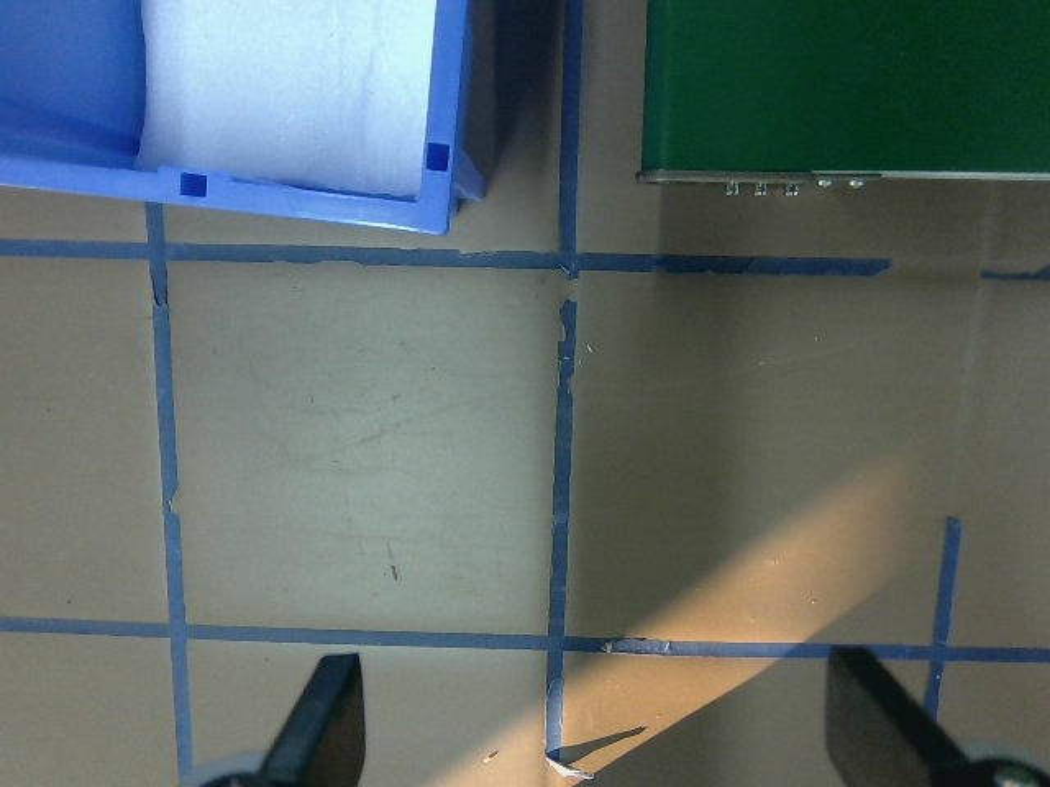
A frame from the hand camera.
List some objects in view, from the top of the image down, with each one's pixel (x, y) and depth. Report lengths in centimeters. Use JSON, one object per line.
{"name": "blue plastic bin", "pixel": [73, 76], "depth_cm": 35.1}
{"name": "green box", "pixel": [748, 90], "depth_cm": 35.5}
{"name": "white foam sheet", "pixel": [322, 94], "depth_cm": 39.9}

